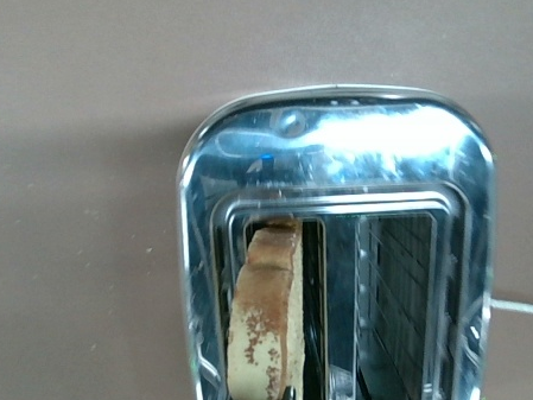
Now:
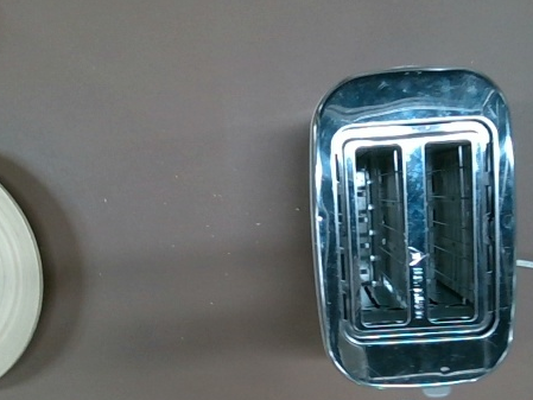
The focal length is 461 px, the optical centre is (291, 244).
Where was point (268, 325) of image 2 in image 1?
[170, 370]
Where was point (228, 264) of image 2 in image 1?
[114, 298]
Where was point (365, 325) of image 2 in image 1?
out of view
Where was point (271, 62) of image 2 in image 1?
[159, 23]
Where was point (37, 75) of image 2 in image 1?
out of view
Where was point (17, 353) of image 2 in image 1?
out of view
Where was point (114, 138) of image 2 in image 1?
out of view
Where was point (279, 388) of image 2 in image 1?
out of view
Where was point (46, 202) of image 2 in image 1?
out of view
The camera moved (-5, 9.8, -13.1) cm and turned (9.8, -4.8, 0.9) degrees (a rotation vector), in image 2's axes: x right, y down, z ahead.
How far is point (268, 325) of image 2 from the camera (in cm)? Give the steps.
Match in image 1: (170, 370)
Lens distortion: small
Corrected for the turn = (170, 370) rotated by (-9.8, 4.8, -0.9) degrees = (207, 458)
Disparity in y = 458 - 325 = 133 px
Pixels from centre = 458 - 244 = 214 px
Depth = (focal length · move down - pixels from centre · move ahead) / disparity = (461 · 9.8 - 214 · (-13.1)) / 133 = (4517.8 - (-2803.4)) / 133 = 7321.2 / 133 = 55.0 cm
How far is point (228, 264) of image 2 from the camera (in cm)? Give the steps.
Match in image 1: (114, 298)
Lens distortion: small
Corrected for the turn = (114, 298) rotated by (-9.8, 4.8, -0.9) degrees = (153, 380)
Disparity in y = 380 - 264 = 116 px
Pixels from centre = 380 - 244 = 136 px
Depth = (focal length · move down - pixels from centre · move ahead) / disparity = (461 · 9.8 - 136 · (-13.1)) / 116 = (4517.8 - (-1781.6)) / 116 = 6299.4 / 116 = 54.3 cm
